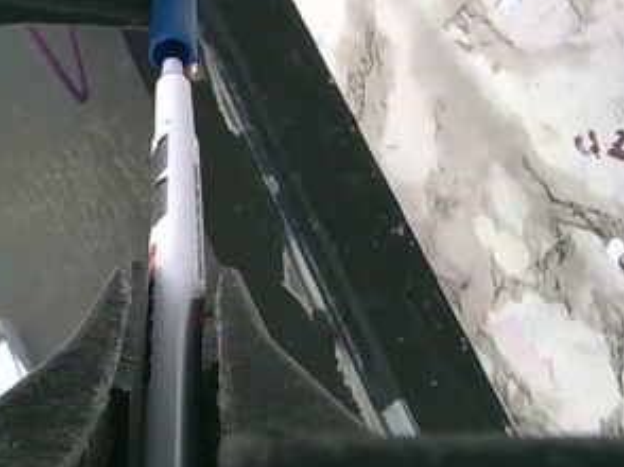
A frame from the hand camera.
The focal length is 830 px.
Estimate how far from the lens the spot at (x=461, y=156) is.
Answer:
It's roughly 12.7 inches from the lens.
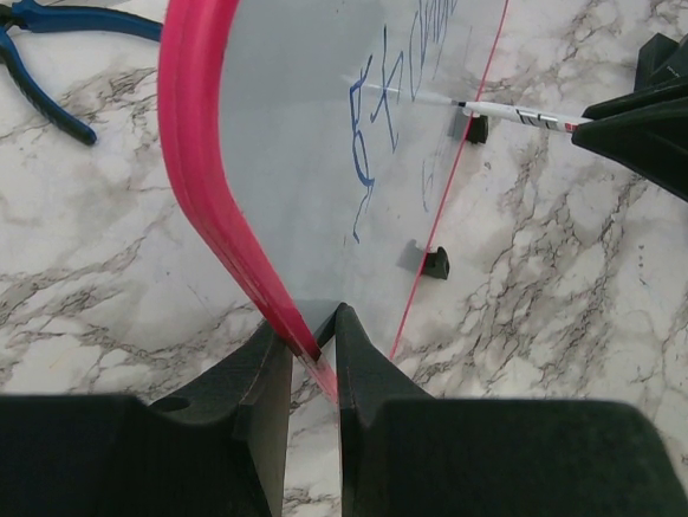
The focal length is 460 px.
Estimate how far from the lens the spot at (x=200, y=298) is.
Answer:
It's roughly 12.8 inches from the lens.
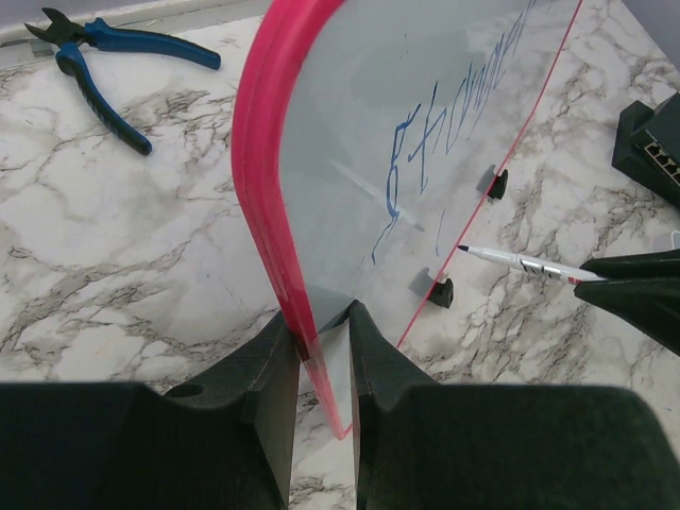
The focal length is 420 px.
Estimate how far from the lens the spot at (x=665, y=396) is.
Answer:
It's roughly 16.4 inches from the lens.
